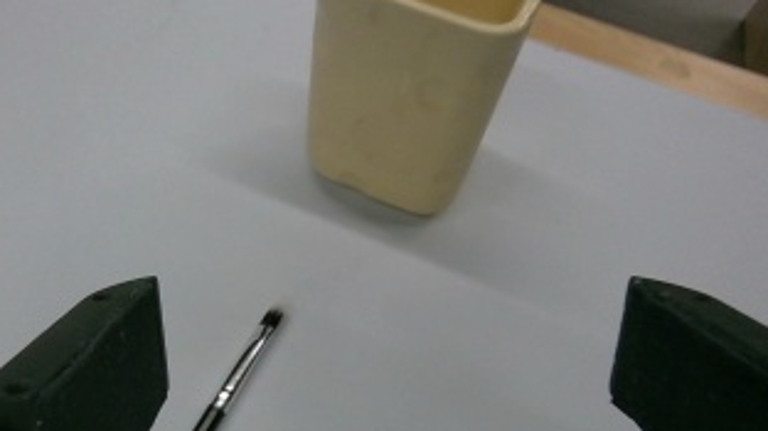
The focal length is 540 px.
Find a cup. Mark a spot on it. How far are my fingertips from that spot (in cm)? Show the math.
Where the fingertips would meet: pixel (383, 299), depth ≈ 11.2 cm
Cup: pixel (419, 33), depth ≈ 19.2 cm
Ahead = object depth − fingertip depth = 19.2 − 11.2 = 8.0 cm
Right of the fingertips ≈ 1.9 cm
Down from the fingertips ≈ -9.1 cm
Total distance = √(ahead² + right² + down²) = √(8.0² + 1.9² + (-9.1)²) = 12.3 cm
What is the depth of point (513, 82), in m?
0.348
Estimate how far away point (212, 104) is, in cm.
30.6
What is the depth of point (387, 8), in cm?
19.0
